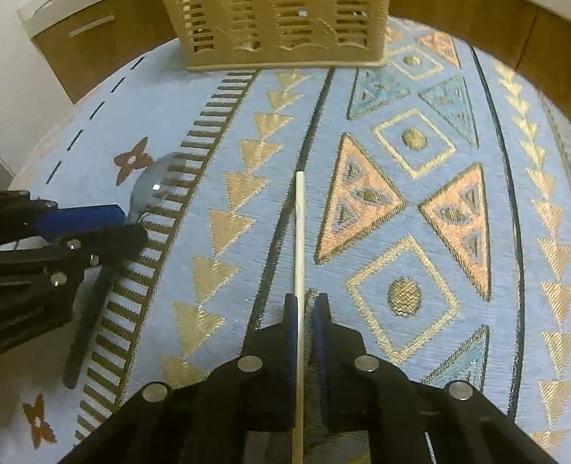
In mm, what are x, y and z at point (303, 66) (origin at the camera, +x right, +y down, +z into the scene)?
(13, -136, 222)

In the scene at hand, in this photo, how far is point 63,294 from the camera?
84 millimetres

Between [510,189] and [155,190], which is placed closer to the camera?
[510,189]

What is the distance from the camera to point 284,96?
20.8 centimetres

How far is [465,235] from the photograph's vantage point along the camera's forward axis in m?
0.140

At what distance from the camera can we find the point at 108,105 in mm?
253

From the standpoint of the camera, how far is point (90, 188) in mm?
198

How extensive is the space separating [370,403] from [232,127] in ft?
0.610

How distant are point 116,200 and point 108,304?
7.4 cm

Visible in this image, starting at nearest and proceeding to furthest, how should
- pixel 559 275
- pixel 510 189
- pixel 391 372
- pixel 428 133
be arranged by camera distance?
1. pixel 391 372
2. pixel 559 275
3. pixel 510 189
4. pixel 428 133

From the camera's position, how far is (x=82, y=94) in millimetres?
584

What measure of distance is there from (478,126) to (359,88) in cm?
9.1

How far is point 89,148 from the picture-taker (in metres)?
0.223

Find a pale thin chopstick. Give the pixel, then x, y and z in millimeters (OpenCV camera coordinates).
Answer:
(299, 232), at (7, 0, 154)

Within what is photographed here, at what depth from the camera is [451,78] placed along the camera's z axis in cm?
20.0

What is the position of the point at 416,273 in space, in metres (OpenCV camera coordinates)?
(0.063, 0.020, 0.135)

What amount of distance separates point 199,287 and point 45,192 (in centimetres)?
19.5
